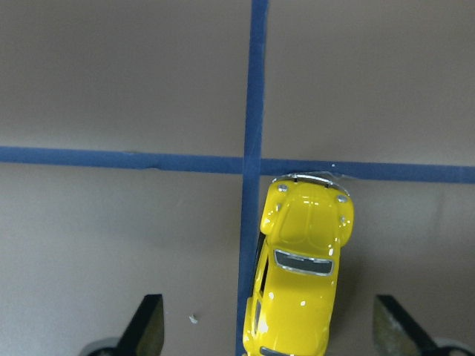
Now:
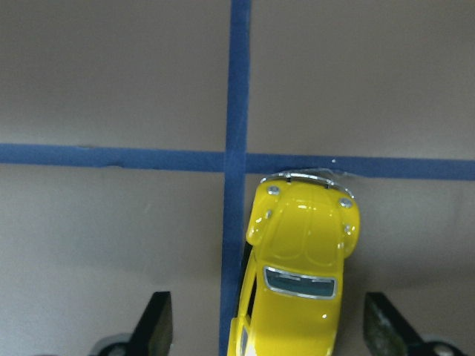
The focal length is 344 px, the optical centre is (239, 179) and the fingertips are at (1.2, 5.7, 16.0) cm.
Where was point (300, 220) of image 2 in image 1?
[304, 212]
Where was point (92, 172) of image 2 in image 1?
[135, 173]
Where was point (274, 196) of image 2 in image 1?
[283, 192]
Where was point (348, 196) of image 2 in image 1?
[344, 194]
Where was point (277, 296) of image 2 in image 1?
[284, 272]
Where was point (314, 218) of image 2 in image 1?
[315, 211]
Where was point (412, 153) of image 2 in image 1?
[400, 159]
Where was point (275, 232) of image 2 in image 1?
[283, 222]
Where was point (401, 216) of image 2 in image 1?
[391, 212]
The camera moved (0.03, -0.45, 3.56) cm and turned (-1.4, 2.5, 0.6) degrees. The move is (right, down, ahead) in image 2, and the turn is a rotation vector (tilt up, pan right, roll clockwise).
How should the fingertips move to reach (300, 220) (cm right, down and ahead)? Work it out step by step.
Match in image 1: (304, 212)
Lens distortion: small
With the camera's turn undone = (304, 212) rotated by (1.4, -2.5, -0.6) degrees = (289, 203)
Disparity in y = 203 - 220 = -17 px
Pixels from centre = 203 - 179 = 24 px
Depth = (focal length * move down - pixels from centre * move ahead) / disparity = (344 * (-0.45) - 24 * 3.56) / (-17) = (-154.8 - 85.44) / (-17) = -240.24 / (-17) = 14.1 cm
Right of the camera = (x - centre x) * depth / focal length = (300 - 239) * 14.1 / 344 = 2.5 cm
Down from the camera = (y - centre y) * depth / focal length = (220 - 179) * 14.1 / 344 = 1.7 cm
From the fingertips = (right, down, depth) - fingertips = (2.5, 1.7, 14.1) - (1.2, 5.7, 16.0) = (1.3, -4.0, -1.9) cm
Between the fingers? no
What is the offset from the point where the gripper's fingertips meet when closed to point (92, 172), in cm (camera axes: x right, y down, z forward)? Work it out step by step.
Match in image 1: (135, 173)
Lens distortion: small
With the camera's turn undone = (135, 173) rotated by (1.4, -2.5, -0.6) degrees = (118, 166)
Disparity in x = 118 - 92 = 26 px
Pixels from centre = 118 - 239 = -121 px
Depth = (focal length * move right - pixels from centre * move ahead) / disparity = (344 * 0.03 - (-121) * 3.56) / 26 = (10.32 - (-430.76)) / 26 = 441.08 / 26 = 17.0 cm
Right of the camera = (x - centre x) * depth / focal length = (92 - 239) * 17.0 / 344 = -7.3 cm
Down from the camera = (y - centre y) * depth / focal length = (172 - 179) * 17.0 / 344 = -0.3 cm
From the fingertips = (right, down, depth) - fingertips = (-7.3, -0.3, 17.0) - (1.2, 5.7, 16.0) = (-8.5, -6.0, 1.0) cm
Between the fingers? no
